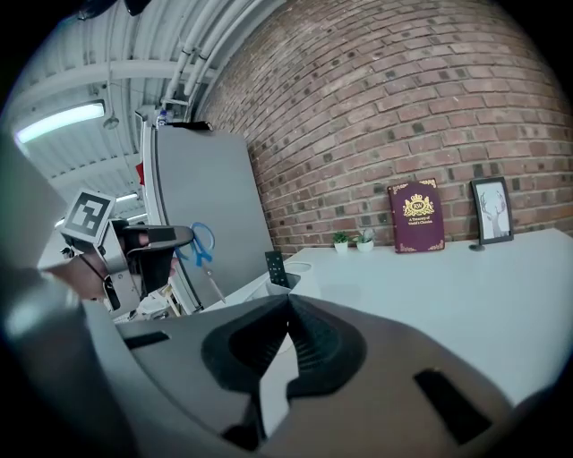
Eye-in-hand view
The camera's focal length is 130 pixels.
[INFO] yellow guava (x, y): Not found
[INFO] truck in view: Nope
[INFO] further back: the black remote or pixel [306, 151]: Pixel [306, 151]
